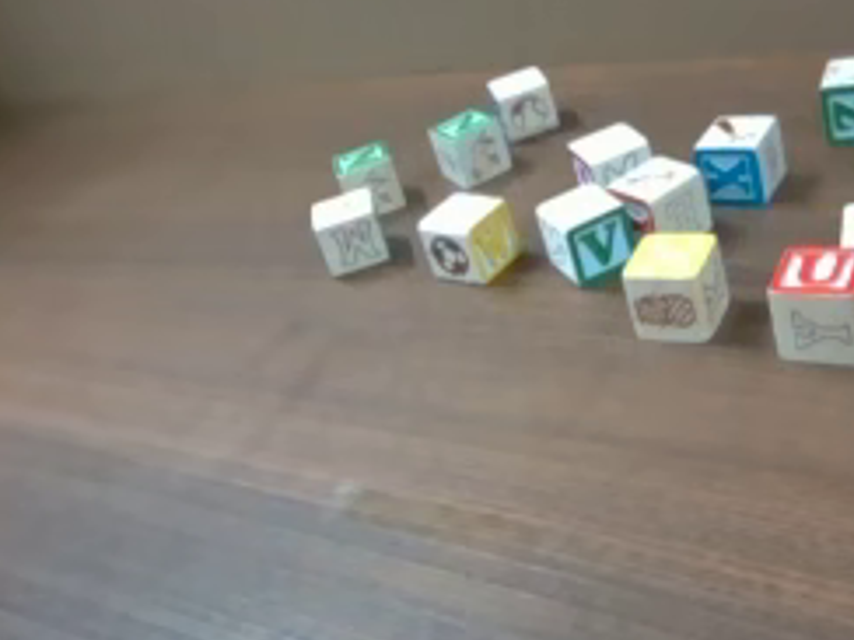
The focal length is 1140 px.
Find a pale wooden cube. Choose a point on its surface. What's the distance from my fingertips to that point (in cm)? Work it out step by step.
Where the fingertips would meet: pixel (451, 630), depth ≈ 9.5 cm
Pale wooden cube: pixel (820, 288), depth ≈ 38.3 cm
Forward = object depth − fingertip depth = 38.3 − 9.5 = 28.8 cm
Right of the fingertips ≈ 12.4 cm
Down from the fingertips ≈ -1.0 cm
Distance = √(forward² + right² + down²) = √(28.8² + 12.4² + (-1.0)²) = 31.4 cm
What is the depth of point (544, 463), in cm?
39.5
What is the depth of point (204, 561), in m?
0.403
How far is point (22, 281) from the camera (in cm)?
68.3
